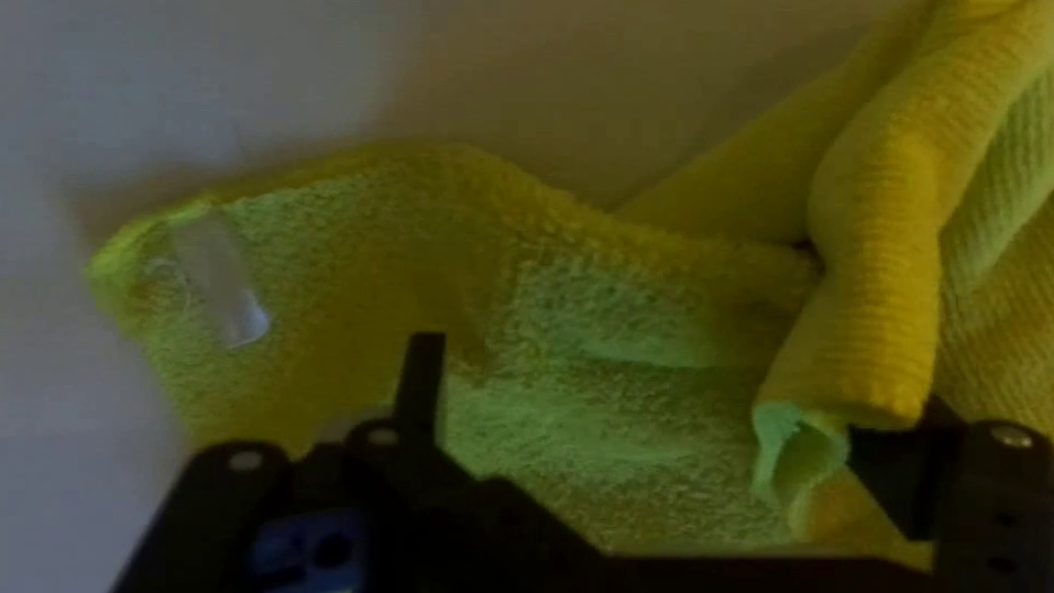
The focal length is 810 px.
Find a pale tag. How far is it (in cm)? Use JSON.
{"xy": [223, 278], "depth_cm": 23.0}
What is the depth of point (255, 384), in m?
0.243
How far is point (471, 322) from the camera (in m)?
0.194
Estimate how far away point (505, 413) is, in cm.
19.5
